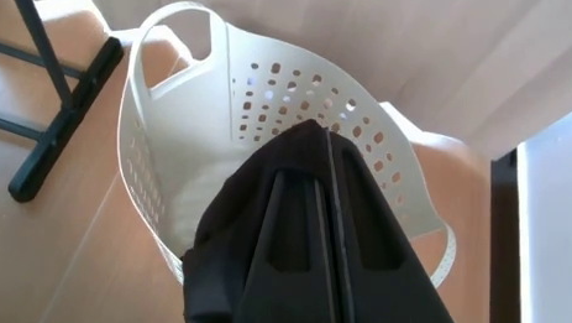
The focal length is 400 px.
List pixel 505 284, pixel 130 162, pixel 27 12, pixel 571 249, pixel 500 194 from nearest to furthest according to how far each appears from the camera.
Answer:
pixel 130 162 < pixel 27 12 < pixel 571 249 < pixel 505 284 < pixel 500 194

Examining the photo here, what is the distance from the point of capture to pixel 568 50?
2.259 ft

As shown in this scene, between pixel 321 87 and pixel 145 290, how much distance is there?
18.34 inches

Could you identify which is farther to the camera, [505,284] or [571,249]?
[505,284]

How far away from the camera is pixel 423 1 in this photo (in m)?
0.679

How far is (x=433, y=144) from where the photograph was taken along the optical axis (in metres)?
0.991

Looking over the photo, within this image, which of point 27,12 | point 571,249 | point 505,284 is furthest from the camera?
point 505,284

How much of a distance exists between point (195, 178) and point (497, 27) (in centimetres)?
60.9

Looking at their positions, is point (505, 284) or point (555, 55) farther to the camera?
point (505, 284)

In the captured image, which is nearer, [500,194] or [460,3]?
[460,3]

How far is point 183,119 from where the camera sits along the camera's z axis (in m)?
0.654

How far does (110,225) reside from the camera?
2.447 feet

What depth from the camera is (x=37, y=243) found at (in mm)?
705

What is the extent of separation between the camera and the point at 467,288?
835 millimetres

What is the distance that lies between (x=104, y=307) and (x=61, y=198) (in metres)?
0.220

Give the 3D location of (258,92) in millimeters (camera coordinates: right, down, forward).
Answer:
(-45, -118, 685)

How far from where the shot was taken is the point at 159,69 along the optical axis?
0.927 m

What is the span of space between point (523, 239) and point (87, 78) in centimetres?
96.1

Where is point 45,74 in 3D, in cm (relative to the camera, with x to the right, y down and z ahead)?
(-51.2, -18.4, 85.6)

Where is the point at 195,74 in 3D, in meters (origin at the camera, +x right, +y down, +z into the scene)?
(-0.132, -0.128, 0.597)

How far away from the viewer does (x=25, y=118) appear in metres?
0.803

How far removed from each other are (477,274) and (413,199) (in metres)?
0.428

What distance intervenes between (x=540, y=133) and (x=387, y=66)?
36.9cm
